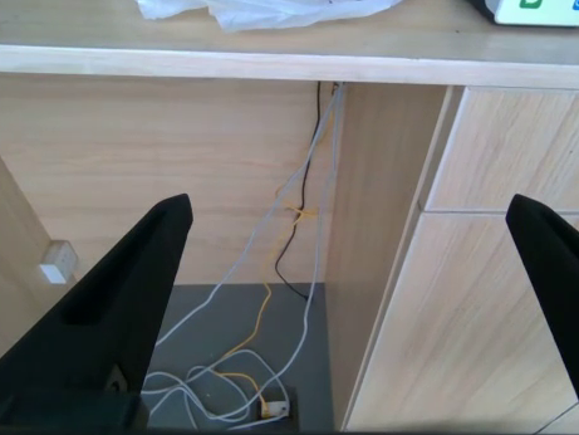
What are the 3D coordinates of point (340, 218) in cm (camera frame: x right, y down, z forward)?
(11.3, 0.4, 89.1)

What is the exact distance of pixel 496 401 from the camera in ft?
2.470

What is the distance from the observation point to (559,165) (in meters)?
0.342

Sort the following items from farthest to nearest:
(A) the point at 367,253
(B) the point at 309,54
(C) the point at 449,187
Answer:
(A) the point at 367,253 > (C) the point at 449,187 > (B) the point at 309,54

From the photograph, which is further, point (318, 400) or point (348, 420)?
point (318, 400)

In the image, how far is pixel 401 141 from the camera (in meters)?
0.432

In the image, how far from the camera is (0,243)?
951 millimetres

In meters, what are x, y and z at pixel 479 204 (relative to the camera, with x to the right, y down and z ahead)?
(0.183, -0.012, 0.383)

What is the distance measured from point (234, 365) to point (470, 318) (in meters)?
0.748

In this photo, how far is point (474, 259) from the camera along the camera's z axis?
1.487 feet

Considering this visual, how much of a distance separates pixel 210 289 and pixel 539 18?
3.664ft

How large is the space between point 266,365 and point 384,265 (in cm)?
72.3

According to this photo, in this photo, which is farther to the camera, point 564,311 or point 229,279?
point 229,279

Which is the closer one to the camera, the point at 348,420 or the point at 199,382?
the point at 348,420

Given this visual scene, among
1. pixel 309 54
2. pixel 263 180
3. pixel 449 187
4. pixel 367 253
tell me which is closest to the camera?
pixel 309 54

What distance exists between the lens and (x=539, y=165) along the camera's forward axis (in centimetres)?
34.2

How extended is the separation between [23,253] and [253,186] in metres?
0.567

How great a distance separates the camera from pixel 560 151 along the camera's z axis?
13.01 inches

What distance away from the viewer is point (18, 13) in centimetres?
31.7

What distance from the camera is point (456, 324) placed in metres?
0.557

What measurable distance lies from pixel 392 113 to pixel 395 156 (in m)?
0.051

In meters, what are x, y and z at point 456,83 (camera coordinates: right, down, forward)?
(0.116, -0.093, 0.278)

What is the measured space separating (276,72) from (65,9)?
178 mm
